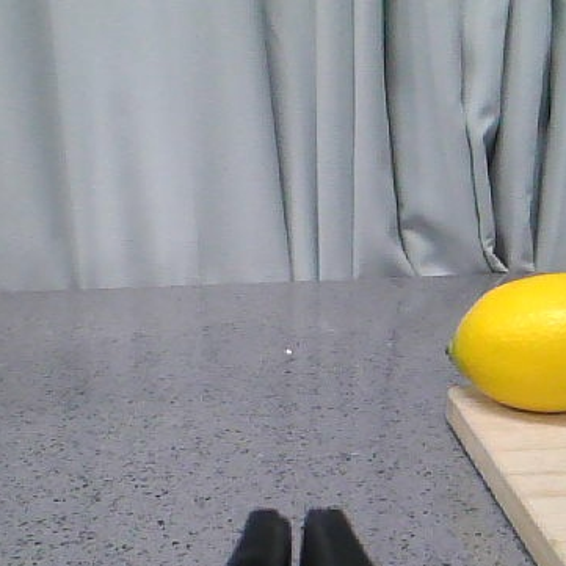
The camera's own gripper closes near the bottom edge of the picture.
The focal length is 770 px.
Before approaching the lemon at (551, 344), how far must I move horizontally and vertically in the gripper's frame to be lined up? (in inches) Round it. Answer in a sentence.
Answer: In the gripper's frame, pointing the fingers straight at the lemon at (551, 344) calls for a shift of 5 in right and 2 in down.
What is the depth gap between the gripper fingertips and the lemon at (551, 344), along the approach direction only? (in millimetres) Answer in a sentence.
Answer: The lemon at (551, 344) lies ahead of the gripper tips, along the gripper axis, by 225 mm.
